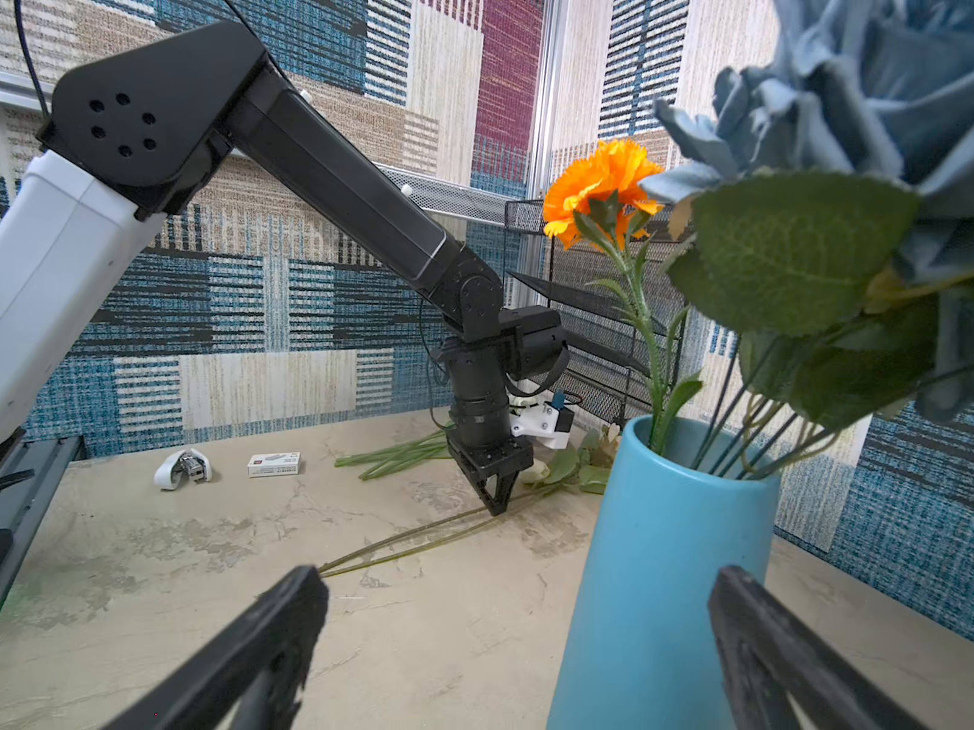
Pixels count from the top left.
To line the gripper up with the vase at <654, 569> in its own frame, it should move 6 cm to the right and 7 cm down.
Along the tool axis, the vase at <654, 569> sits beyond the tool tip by 6 cm.
